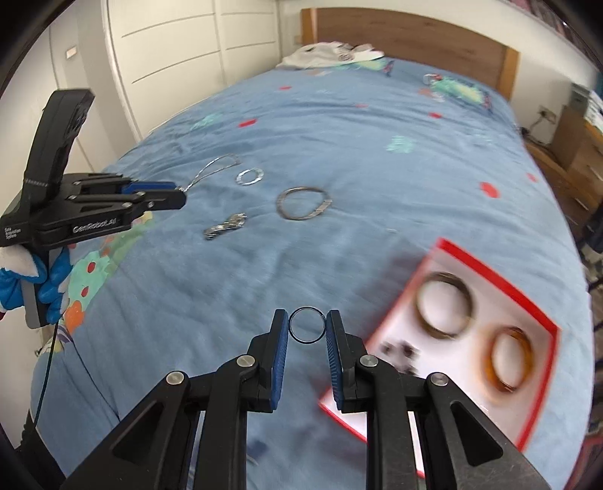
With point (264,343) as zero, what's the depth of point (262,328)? about 0.12 m
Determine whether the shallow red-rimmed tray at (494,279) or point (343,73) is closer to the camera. the shallow red-rimmed tray at (494,279)
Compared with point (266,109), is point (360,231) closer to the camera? yes
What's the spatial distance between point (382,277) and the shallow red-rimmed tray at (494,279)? about 0.13 m
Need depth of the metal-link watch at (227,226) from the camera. about 0.29 m
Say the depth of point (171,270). about 0.26 m
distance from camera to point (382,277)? about 0.23 m
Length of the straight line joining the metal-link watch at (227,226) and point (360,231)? about 0.17 m
